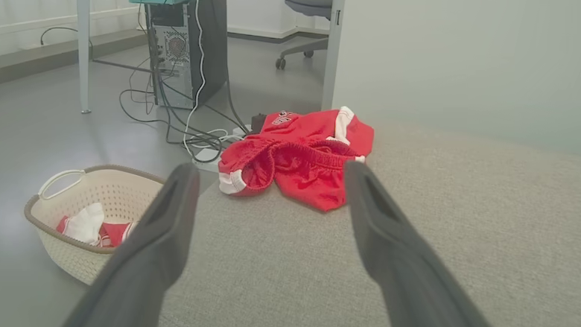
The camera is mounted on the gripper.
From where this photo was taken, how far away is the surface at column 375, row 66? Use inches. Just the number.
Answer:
36.2
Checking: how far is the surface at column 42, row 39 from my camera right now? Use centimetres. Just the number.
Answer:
222.6
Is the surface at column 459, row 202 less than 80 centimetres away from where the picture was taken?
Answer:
Yes
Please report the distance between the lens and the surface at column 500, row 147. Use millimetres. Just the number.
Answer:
544
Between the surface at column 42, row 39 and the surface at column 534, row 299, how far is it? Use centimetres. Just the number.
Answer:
278.4
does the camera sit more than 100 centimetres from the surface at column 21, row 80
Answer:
Yes
